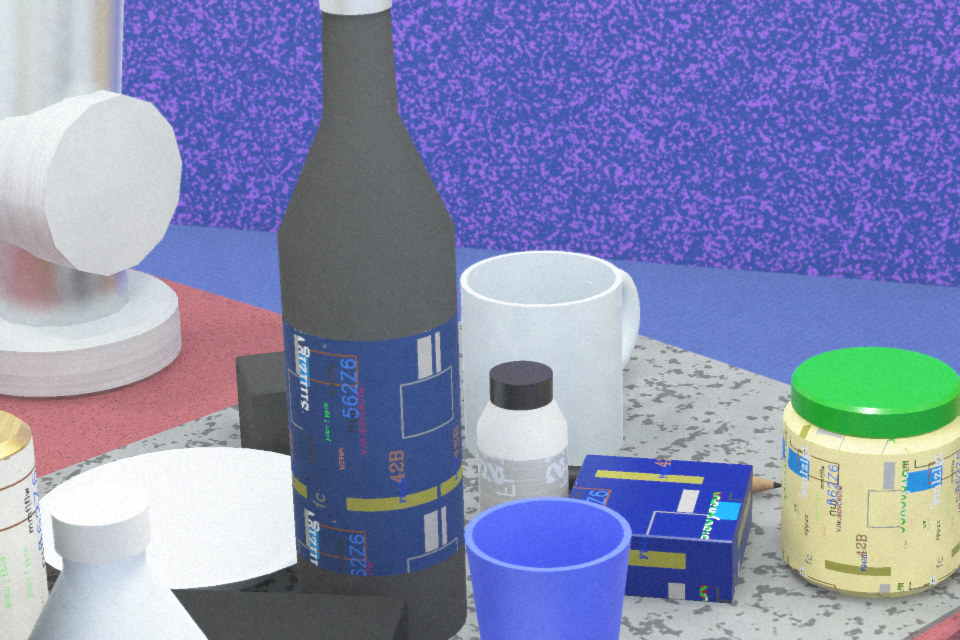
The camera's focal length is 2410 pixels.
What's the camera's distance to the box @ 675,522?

Depth: 111.0 cm.

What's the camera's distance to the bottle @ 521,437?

Depth: 112.8 cm.

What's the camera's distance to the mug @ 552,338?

Depth: 121.4 cm.

